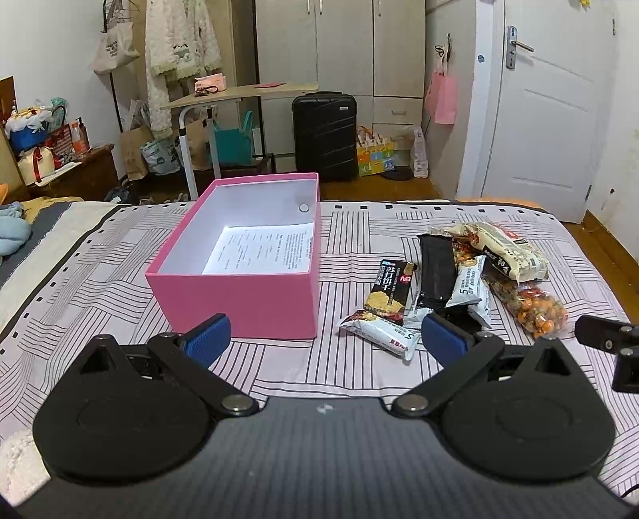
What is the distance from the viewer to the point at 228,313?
13.37 inches

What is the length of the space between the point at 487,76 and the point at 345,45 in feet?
2.817

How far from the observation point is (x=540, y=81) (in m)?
0.990

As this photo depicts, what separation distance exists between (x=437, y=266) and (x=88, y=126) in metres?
1.894

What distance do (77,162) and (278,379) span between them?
1.257 metres

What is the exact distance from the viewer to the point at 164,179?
1.673 meters

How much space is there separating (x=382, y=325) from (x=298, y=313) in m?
0.102

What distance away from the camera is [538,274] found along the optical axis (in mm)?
389

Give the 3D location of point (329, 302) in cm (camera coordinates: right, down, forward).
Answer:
(0.8, 7.7, 42.0)

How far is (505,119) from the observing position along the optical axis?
45.31 inches

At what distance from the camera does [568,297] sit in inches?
14.70

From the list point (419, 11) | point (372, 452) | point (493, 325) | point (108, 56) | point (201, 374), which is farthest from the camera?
point (419, 11)

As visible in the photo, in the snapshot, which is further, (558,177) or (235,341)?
(558,177)

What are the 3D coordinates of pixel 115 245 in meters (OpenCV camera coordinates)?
(-0.462, -0.004, 0.546)

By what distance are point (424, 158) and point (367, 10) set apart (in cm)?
102.3

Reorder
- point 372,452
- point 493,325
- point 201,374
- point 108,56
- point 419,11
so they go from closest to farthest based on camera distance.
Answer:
point 372,452 → point 201,374 → point 493,325 → point 108,56 → point 419,11

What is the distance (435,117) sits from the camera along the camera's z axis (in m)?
1.371

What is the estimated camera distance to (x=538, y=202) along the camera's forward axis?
1.373m

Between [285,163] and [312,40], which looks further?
[285,163]

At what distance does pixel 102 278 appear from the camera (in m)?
0.457

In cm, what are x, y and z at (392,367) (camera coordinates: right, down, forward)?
(8.1, 14.0, 32.4)

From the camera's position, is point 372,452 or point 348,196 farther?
point 348,196

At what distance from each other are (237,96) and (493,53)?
3.702 ft
